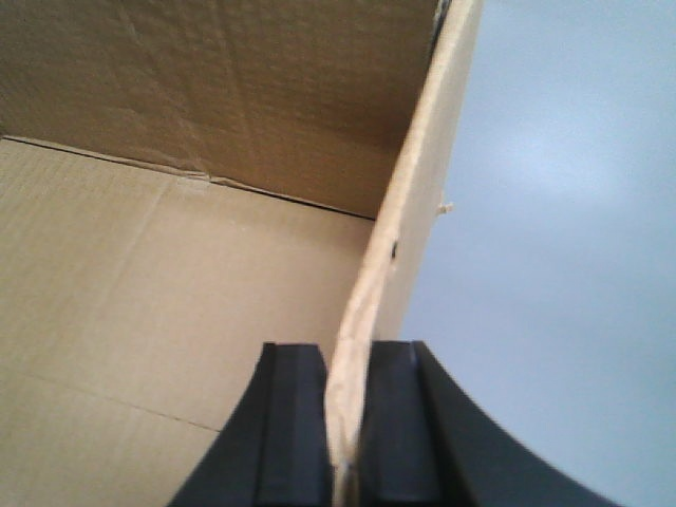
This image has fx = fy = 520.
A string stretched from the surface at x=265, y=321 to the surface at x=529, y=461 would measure 24.7 cm.
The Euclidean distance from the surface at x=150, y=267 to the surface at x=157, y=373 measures 6.8 cm.
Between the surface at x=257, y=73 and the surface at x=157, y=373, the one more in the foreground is the surface at x=257, y=73.
